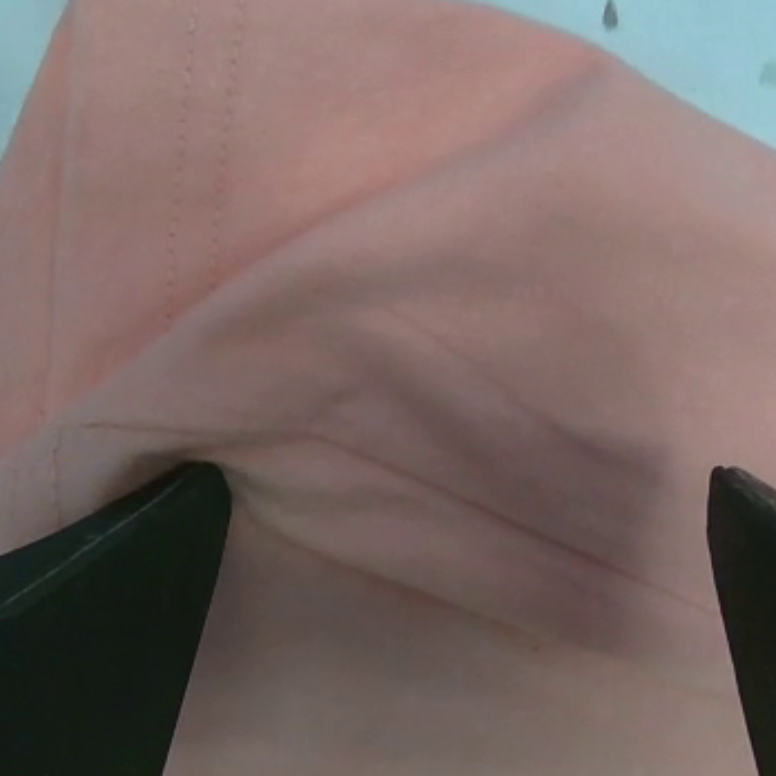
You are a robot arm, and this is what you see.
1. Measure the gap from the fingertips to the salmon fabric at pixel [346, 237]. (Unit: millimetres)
From the fingertips, the distance to the salmon fabric comes to 47 mm.
